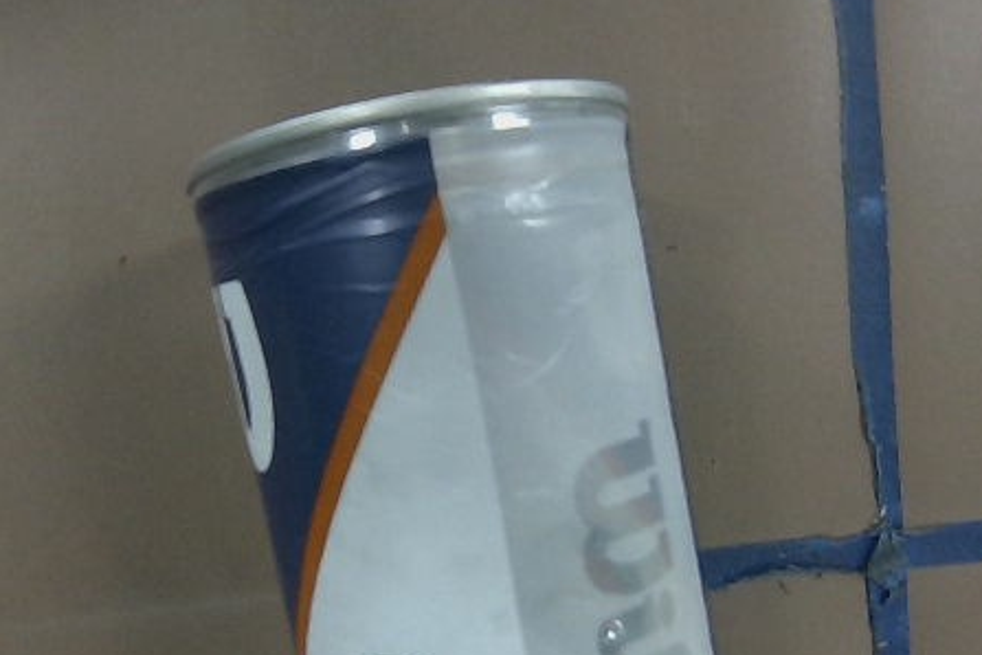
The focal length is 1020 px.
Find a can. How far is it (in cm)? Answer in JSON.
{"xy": [436, 306], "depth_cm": 14.2}
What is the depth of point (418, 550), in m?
0.146
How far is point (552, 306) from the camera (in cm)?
14.7
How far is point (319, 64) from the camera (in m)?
0.209
